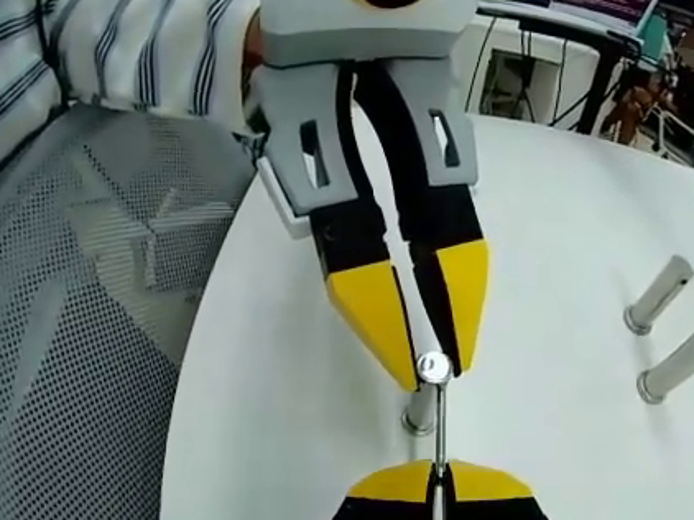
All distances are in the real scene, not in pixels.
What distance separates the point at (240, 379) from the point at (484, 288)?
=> approx. 0.143 metres
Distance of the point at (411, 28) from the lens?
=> approx. 0.105 metres
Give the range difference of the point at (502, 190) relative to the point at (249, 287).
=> approx. 0.064 metres
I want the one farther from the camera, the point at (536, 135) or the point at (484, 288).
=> the point at (536, 135)
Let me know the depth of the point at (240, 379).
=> approx. 0.187 metres
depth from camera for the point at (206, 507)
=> approx. 0.136 metres
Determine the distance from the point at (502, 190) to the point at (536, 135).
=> approx. 0.170 metres
